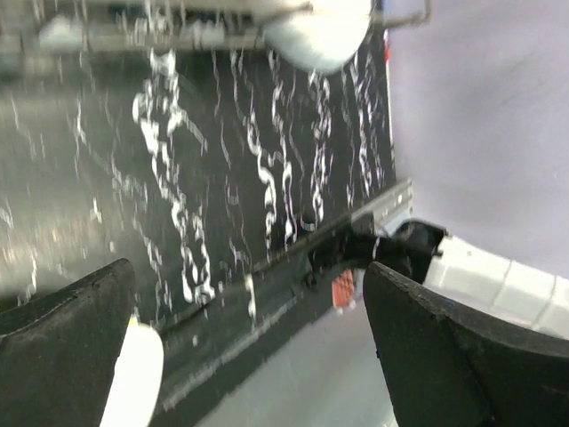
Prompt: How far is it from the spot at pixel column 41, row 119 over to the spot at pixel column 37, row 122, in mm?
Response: 3 millimeters.

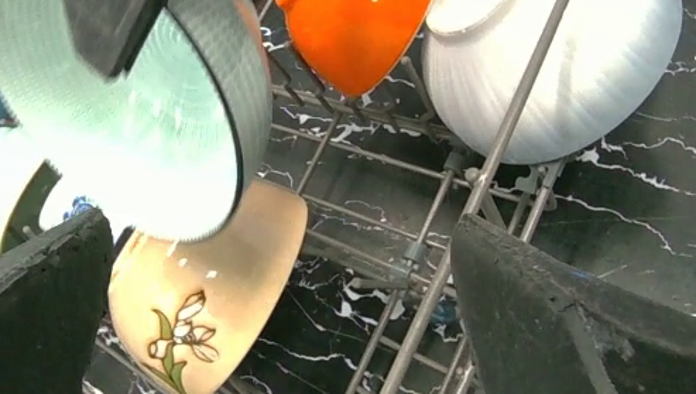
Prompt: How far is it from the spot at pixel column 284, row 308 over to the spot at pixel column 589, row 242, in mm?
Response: 185 millimeters.

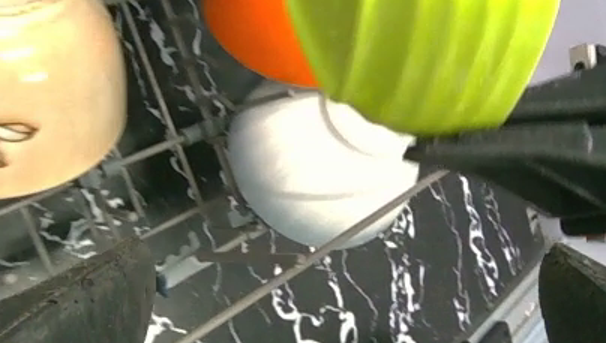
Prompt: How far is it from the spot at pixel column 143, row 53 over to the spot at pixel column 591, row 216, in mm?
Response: 300 millimeters.

